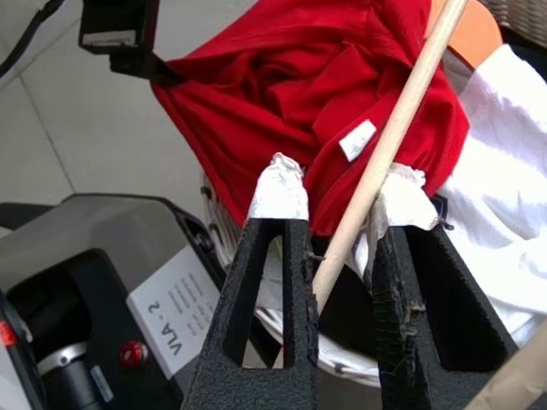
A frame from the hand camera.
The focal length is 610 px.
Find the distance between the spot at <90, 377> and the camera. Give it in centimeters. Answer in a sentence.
It's roughly 72.1 cm from the lens.
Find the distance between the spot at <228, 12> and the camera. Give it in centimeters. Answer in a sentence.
It's roughly 105.7 cm from the lens.
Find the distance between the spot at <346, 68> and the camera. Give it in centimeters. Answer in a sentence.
It's roughly 42.7 cm from the lens.
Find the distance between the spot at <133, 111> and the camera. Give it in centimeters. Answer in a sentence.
It's roughly 109.8 cm from the lens.
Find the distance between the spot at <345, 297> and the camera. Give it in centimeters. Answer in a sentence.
It's roughly 52.5 cm from the lens.
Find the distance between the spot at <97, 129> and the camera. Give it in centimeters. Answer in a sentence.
It's roughly 112.4 cm from the lens.
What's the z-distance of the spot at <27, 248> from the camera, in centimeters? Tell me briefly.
Around 76.9 cm.
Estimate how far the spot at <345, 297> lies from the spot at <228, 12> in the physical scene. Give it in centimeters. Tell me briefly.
Somewhere around 68.3 cm.
